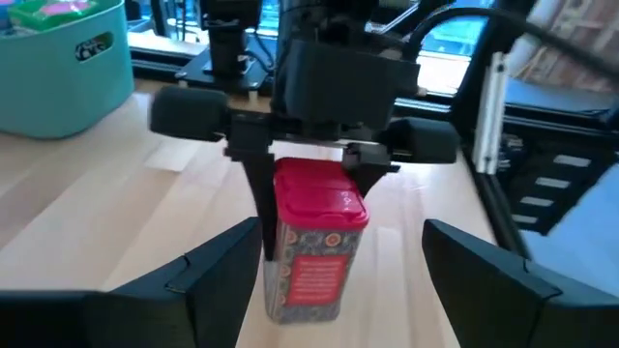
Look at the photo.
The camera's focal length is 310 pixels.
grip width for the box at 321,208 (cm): 4.2
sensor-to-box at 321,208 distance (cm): 15.5
